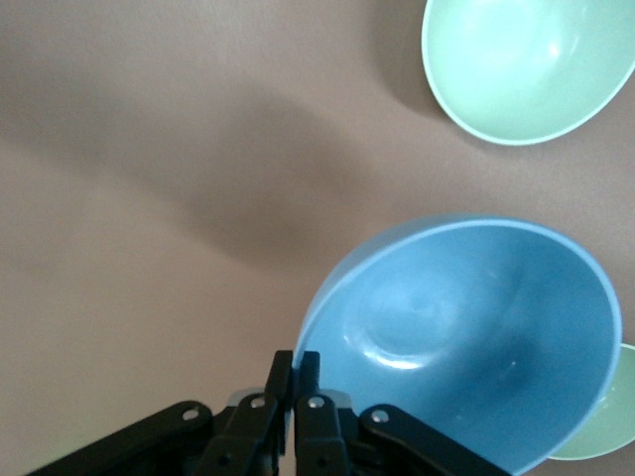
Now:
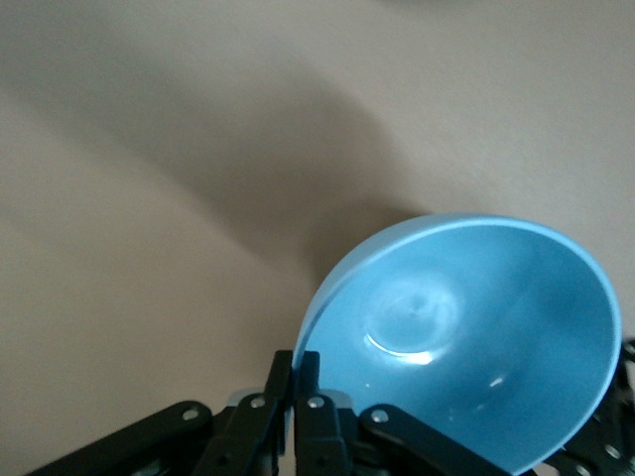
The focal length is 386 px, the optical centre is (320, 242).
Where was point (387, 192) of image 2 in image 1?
hidden
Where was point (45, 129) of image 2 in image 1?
[237, 288]
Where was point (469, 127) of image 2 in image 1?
[579, 230]
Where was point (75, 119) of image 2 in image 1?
[261, 278]
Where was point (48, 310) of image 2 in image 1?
hidden
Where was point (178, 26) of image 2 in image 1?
[340, 200]
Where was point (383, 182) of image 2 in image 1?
hidden
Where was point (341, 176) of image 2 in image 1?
hidden
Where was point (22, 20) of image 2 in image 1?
[223, 218]
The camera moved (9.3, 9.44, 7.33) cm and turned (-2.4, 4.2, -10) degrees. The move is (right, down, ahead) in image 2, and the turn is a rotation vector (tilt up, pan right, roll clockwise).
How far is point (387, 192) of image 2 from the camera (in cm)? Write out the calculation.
Match in image 1: hidden, so can't triangulate
Depth by eye ~ 29.3 cm
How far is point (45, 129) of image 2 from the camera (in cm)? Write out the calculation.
Match in image 1: (237, 288)
Lens distortion: small
With the camera's turn undone = (237, 288) rotated by (2.4, -4.2, 10) degrees = (202, 255)
Parallax in x = 202 - 45 = 157 px
Pixels from centre = 202 - 320 = -118 px
Depth = (focal length * move right - pixels from centre * move ahead) / parallax = (386 * 9.3 - (-118) * 7.33) / 157 = (3589.8 - (-864.94)) / 157 = 4454.74 / 157 = 28.4 cm
